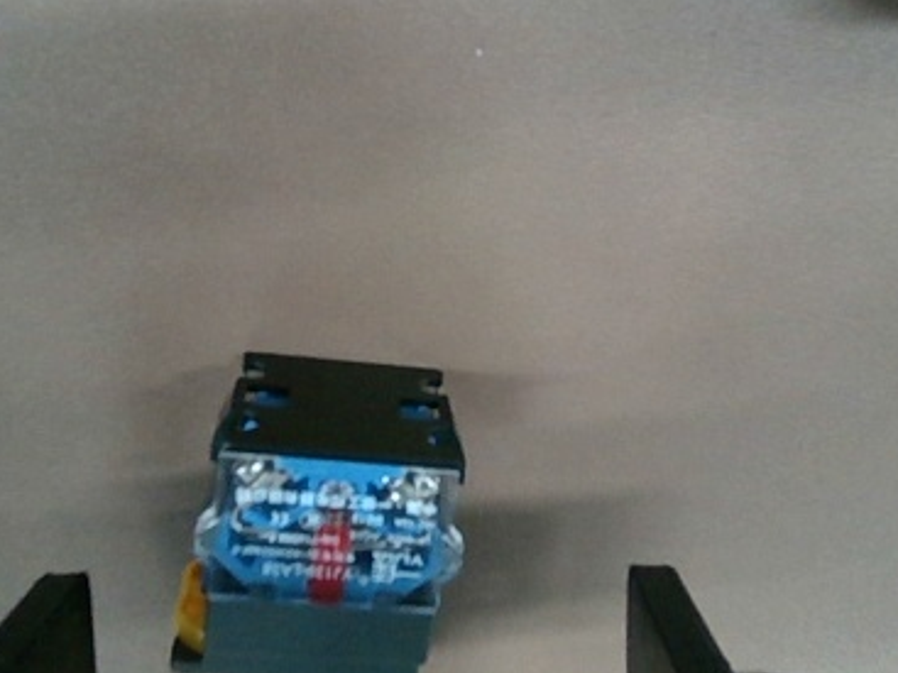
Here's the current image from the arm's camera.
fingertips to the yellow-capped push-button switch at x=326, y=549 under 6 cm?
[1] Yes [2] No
[1]
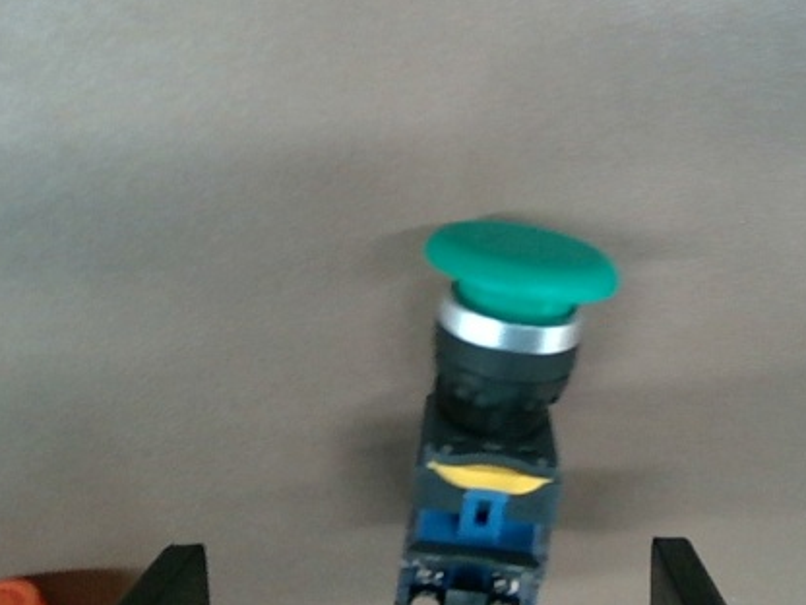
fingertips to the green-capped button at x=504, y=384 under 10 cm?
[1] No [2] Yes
[2]
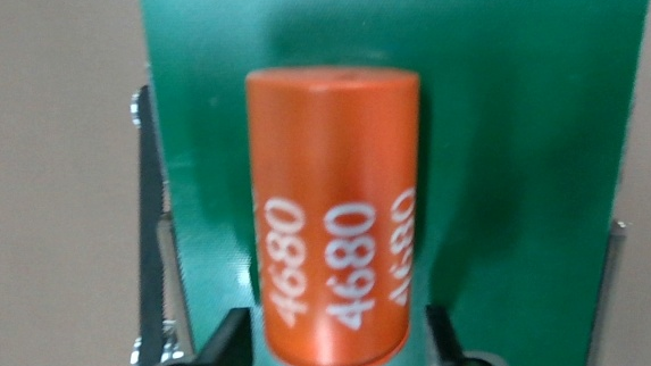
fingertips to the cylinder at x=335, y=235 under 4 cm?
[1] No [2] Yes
[1]
